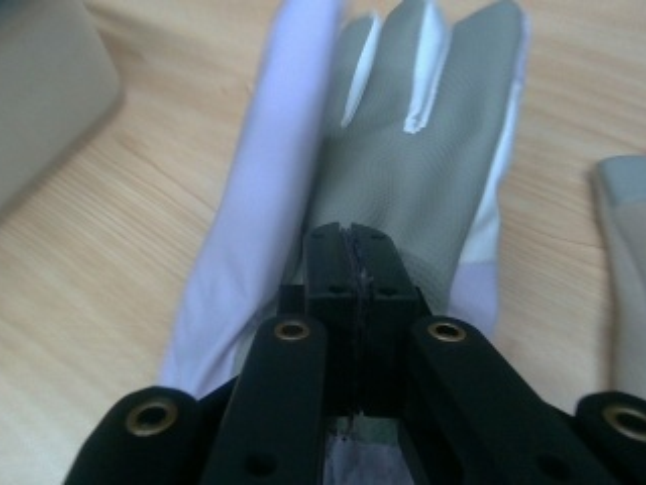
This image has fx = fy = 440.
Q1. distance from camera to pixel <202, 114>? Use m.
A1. 0.234 meters

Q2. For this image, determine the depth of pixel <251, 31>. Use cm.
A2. 26.5 centimeters

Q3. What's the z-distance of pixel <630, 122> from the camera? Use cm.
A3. 20.6 centimeters

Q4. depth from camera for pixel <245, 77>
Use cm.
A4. 24.5 centimeters

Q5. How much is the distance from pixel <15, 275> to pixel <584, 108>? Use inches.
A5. 10.9 inches

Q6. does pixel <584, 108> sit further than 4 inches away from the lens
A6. yes

